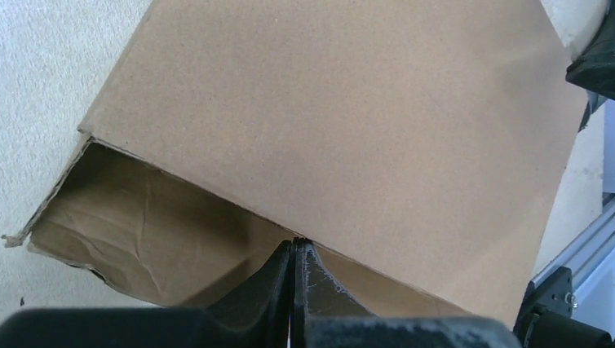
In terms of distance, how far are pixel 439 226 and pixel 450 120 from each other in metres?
0.05

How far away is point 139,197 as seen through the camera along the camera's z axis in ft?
0.46

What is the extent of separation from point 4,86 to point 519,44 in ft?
0.80

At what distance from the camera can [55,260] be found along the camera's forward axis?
0.452ft

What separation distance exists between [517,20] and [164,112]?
197 millimetres

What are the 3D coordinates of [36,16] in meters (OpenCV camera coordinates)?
(-0.097, -0.056, 0.129)

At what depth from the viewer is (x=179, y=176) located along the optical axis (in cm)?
10.4

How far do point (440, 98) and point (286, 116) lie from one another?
82mm

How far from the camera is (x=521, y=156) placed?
0.21m

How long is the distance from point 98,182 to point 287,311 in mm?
92

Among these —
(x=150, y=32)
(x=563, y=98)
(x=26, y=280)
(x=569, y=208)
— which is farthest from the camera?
(x=569, y=208)

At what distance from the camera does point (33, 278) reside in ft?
0.44

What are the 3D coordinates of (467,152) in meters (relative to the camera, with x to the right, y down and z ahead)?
(0.082, -0.011, 0.178)

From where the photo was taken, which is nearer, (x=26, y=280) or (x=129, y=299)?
(x=26, y=280)

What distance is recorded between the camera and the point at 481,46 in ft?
0.59

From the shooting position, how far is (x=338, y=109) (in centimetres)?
13.4

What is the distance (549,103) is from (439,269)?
13.8 cm

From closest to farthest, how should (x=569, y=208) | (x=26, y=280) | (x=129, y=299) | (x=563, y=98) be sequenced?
(x=26, y=280)
(x=129, y=299)
(x=563, y=98)
(x=569, y=208)

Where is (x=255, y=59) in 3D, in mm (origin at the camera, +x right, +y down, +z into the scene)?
(-17, -37, 115)

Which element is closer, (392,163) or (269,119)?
(269,119)

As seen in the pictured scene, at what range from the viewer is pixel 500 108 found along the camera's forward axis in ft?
0.63

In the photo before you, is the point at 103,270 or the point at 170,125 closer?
the point at 170,125

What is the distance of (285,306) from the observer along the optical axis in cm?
9.5
